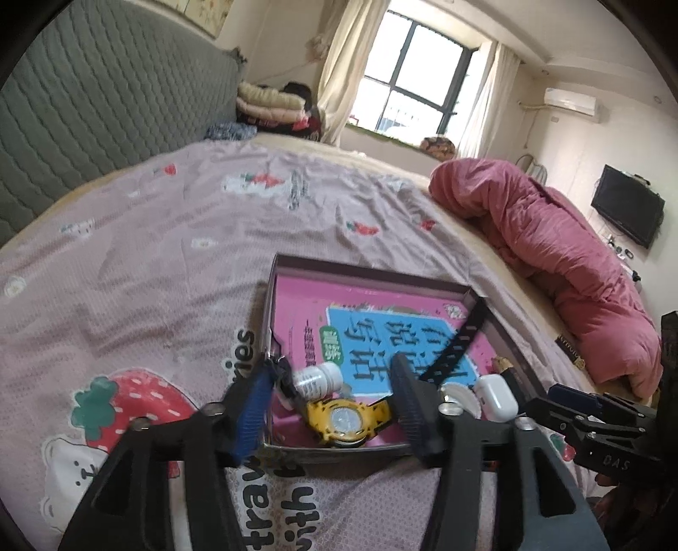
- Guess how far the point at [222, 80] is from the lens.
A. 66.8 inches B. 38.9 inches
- B.
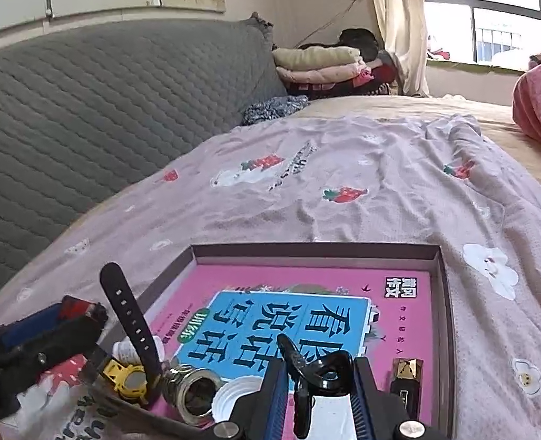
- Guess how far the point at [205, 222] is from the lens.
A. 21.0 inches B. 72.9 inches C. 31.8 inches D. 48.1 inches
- A.
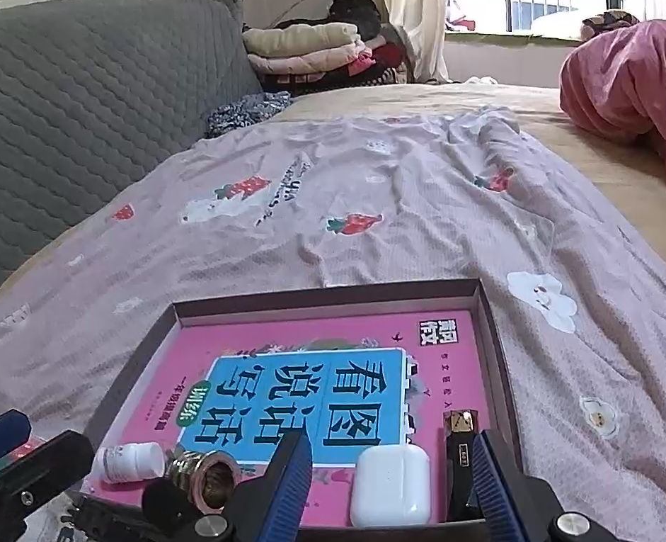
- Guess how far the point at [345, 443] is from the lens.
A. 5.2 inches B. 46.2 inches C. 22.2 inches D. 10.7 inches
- D.
